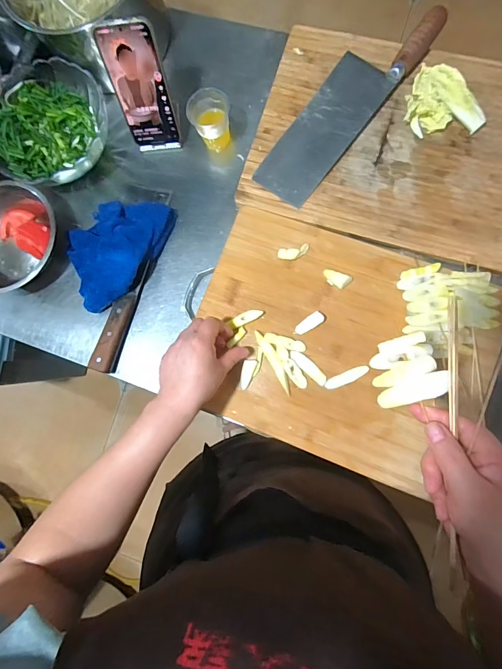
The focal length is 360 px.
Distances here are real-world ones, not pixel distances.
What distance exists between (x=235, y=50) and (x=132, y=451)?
2.098 feet

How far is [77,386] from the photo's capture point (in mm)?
1559

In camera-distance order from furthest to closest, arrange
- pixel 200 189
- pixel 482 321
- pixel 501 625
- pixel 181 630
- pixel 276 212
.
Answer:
pixel 200 189
pixel 276 212
pixel 482 321
pixel 501 625
pixel 181 630

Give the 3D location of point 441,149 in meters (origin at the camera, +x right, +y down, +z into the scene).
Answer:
(0.272, -0.264, 0.507)

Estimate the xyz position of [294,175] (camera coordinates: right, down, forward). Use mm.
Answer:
(63, -234, 524)

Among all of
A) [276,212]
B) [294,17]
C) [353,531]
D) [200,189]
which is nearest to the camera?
[353,531]

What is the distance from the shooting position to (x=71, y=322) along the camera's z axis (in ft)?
1.811

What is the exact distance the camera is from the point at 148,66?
477 mm

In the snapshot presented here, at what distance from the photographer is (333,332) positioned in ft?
1.590

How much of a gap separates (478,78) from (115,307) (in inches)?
24.07

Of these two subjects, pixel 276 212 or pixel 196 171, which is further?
pixel 196 171

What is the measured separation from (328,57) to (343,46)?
2.7 centimetres

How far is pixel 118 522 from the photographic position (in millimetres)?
345

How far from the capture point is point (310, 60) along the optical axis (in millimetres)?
542

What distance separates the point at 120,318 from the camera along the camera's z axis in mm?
522

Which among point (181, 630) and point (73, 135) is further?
point (73, 135)

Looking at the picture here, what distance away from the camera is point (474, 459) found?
11.41 inches

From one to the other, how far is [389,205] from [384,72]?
0.197 metres

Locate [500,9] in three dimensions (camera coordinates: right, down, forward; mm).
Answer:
(1060, -1382, 1510)

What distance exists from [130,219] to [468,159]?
0.493 meters

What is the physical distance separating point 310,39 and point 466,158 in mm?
298

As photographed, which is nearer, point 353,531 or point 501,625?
point 501,625

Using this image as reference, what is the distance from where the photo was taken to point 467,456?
0.293 metres
